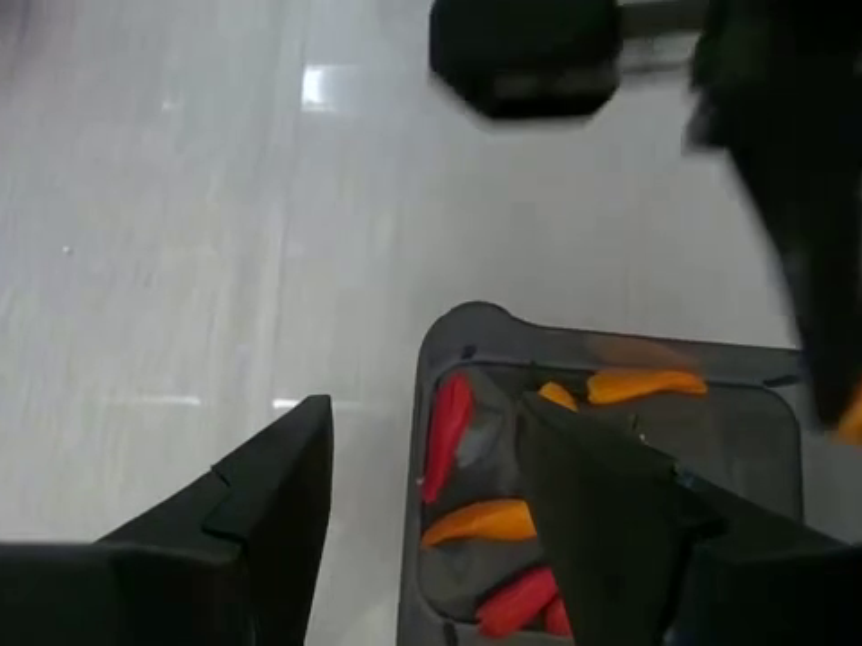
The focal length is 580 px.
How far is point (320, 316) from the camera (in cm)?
28.7
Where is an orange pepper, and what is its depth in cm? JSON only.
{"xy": [618, 384], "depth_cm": 26.3}
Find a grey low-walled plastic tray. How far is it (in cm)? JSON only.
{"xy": [730, 429], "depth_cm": 27.1}
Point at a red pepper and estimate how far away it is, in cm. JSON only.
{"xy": [455, 395], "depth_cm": 26.5}
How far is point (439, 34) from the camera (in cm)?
12.3
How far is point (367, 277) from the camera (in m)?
0.291
